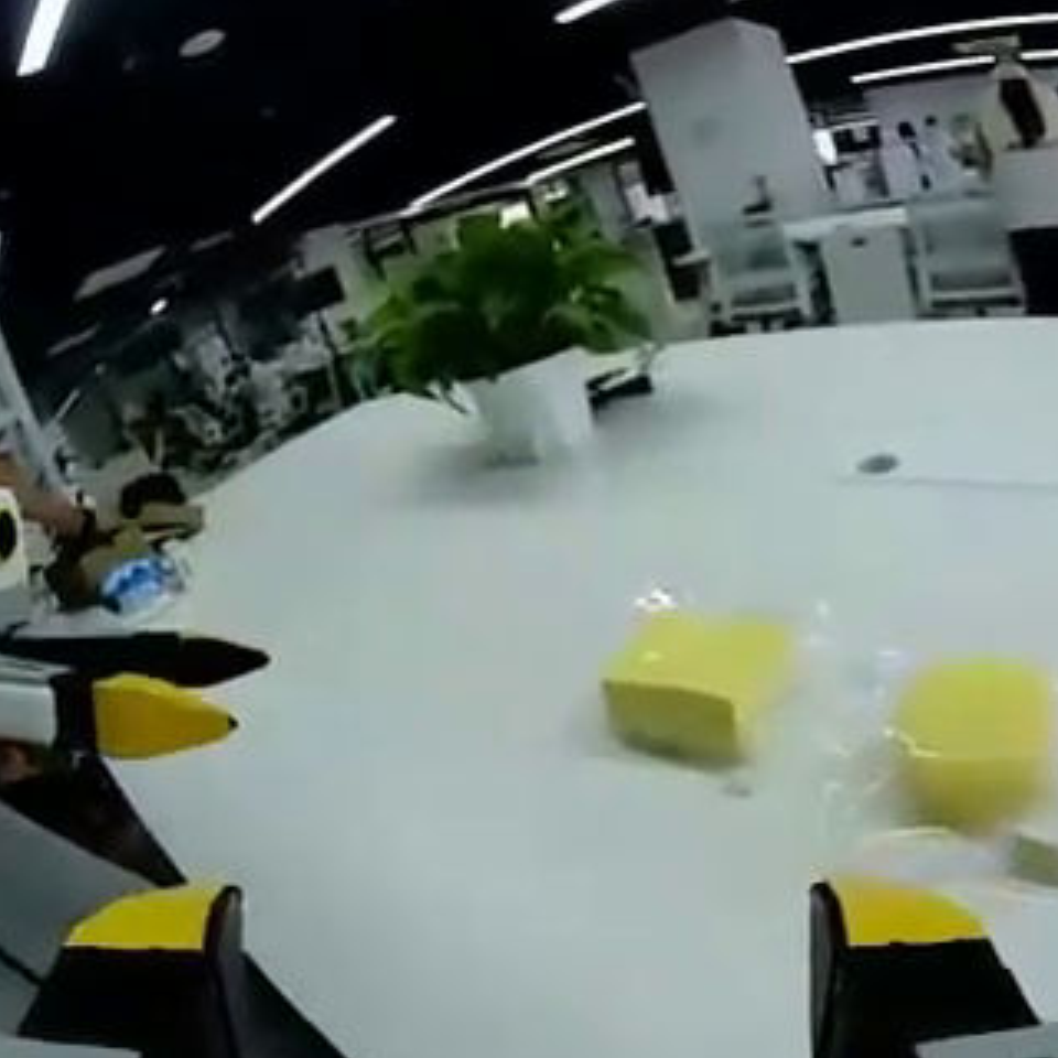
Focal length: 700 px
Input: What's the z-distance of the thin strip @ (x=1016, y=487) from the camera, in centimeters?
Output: 45.7
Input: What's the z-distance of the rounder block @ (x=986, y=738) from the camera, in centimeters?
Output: 24.5
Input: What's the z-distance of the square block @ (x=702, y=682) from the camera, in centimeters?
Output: 34.7
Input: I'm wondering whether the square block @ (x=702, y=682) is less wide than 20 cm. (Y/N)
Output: Y
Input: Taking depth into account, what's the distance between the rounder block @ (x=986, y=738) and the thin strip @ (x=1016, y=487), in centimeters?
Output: 32.5
